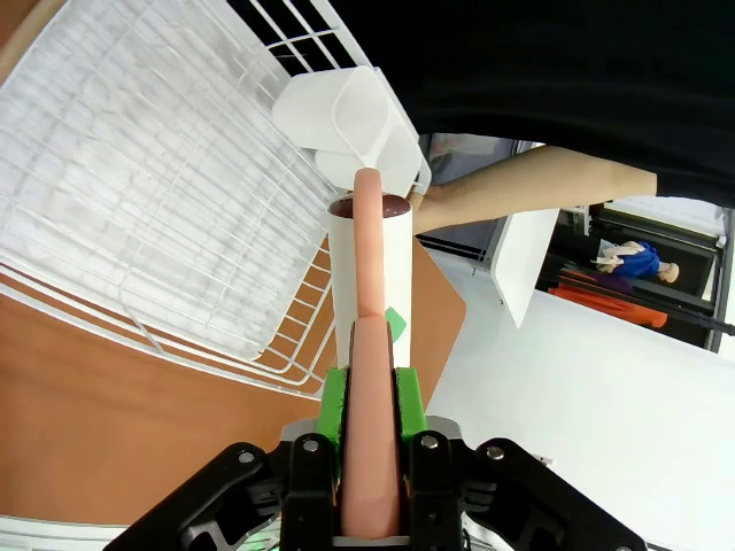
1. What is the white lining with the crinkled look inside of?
The white wire rack.
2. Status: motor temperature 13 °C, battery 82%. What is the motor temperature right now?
The motor temperature is 13 °C.
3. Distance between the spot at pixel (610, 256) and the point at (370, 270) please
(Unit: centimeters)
341.6 centimetres
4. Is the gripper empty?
No, it's holding something.
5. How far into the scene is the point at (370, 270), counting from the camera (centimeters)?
14.9 centimetres
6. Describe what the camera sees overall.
A black gripper with green pads holds a long salmon-pink object in front of a tall white cup-like container. A white wire rack sits on a brown surface, and someone in black clothing has an arm reaching in. The background has white walls or floor and a dark shelf with a few items on it.
